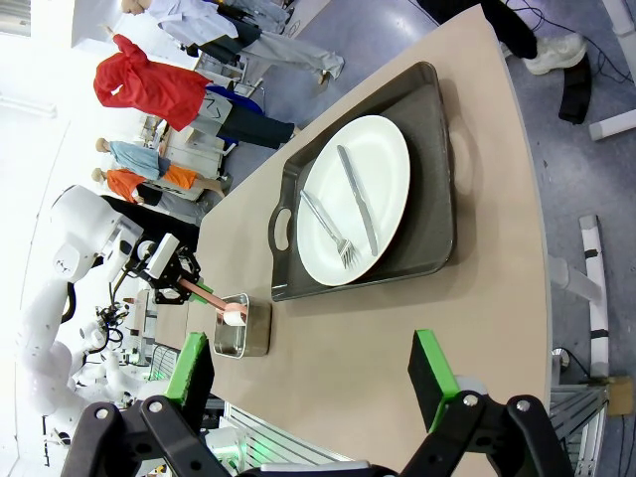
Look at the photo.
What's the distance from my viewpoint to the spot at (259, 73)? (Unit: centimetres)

412.9 cm

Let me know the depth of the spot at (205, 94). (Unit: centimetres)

217.0 cm

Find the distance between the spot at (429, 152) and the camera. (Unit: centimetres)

42.3 cm

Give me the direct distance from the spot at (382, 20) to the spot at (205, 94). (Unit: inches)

53.1 in

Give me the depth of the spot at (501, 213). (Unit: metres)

0.330 m

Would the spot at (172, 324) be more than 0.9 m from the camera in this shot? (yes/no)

yes

